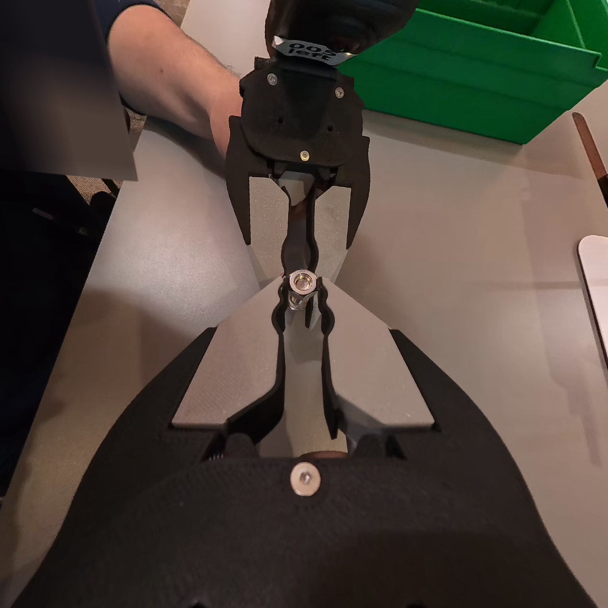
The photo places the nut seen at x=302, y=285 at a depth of 6 inches.
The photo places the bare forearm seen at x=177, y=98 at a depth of 10 inches.
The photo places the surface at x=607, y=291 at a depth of 11 inches.
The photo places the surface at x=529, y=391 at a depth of 9 inches.
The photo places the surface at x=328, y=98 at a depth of 6 inches.
